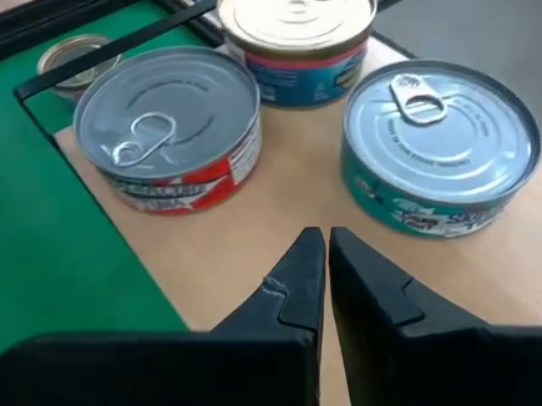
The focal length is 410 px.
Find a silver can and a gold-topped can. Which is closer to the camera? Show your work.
Silver can: pixel (167, 113), depth ≈ 18.8 cm
Gold-topped can: pixel (298, 8), depth ≈ 21.9 cm
Compare the depths: 18.8 < 21.9
Closer to the camera: silver can
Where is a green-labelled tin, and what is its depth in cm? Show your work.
Position in the image: (441, 148)
Edge pixels: (345, 131), (534, 169)
Apparent size = √((534 − 345)² + (169 − 131)²) = 193 px
Actual size ≈ 7.8 cm
Depth = focal length × actual size ÷ apparent size = 410 × 7.8 ÷ 193 = 16.6 cm
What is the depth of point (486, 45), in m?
1.84
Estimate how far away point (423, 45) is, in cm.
186.7
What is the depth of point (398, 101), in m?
0.19
